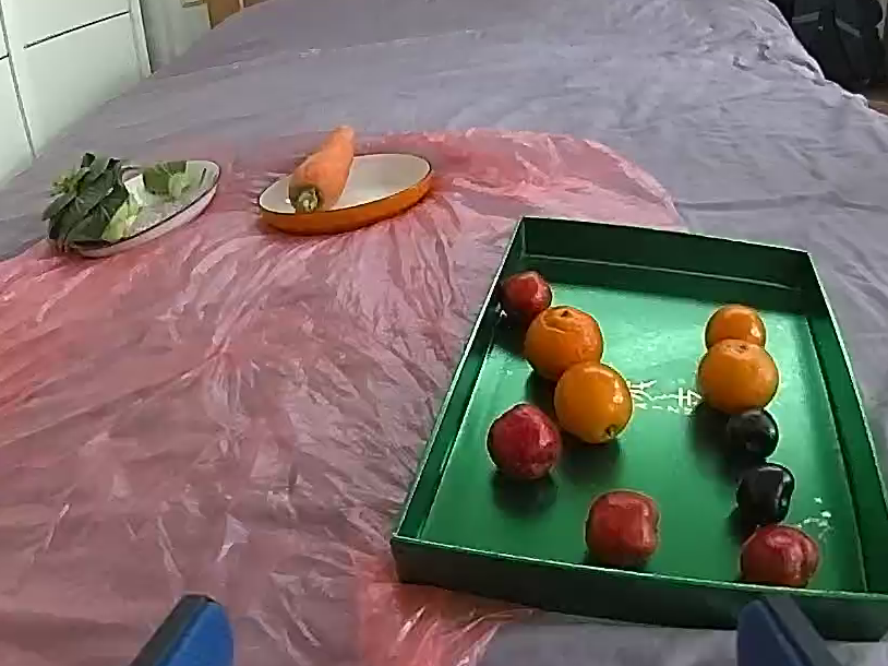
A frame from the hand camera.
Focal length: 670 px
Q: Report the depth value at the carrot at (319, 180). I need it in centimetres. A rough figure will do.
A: 58 centimetres.
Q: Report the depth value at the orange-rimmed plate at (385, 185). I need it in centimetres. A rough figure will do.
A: 63 centimetres.
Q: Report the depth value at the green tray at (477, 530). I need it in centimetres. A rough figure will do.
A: 31 centimetres.
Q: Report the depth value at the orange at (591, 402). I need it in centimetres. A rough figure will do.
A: 33 centimetres.
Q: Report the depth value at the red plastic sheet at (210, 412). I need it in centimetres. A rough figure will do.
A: 38 centimetres.
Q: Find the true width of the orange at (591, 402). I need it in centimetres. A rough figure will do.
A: 4 centimetres.
